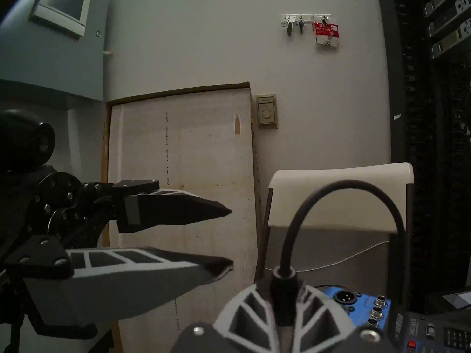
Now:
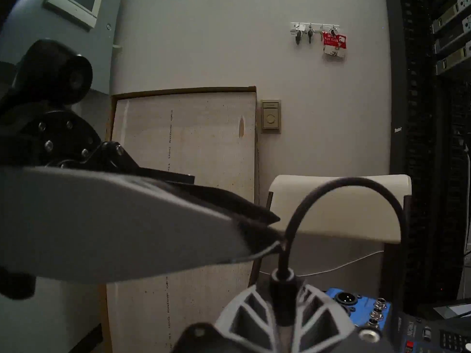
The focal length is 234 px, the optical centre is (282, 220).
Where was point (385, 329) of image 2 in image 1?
[386, 329]
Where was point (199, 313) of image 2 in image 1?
[207, 314]
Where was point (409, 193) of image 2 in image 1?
[411, 181]
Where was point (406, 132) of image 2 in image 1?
[406, 118]
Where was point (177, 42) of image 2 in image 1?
[168, 43]
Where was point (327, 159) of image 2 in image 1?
[326, 151]
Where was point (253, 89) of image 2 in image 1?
[247, 85]
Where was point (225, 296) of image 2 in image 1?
[232, 295]
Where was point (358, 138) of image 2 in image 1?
[357, 127]
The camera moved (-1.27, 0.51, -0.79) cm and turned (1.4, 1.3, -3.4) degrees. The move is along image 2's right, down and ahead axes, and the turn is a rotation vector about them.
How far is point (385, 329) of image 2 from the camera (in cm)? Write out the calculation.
In image 1: (386, 329)
Lens distortion: too large to triangulate
Estimated depth ≈ 18.4 cm
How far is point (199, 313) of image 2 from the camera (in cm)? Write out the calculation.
In image 1: (207, 314)
Lens distortion: small
With the camera's turn undone = (207, 314) rotated by (-1.4, -1.3, 3.4) degrees = (195, 317)
Shift in x = 195 - 199 = -4 px, too small to triangulate
Estimated depth ≈ 88.2 cm
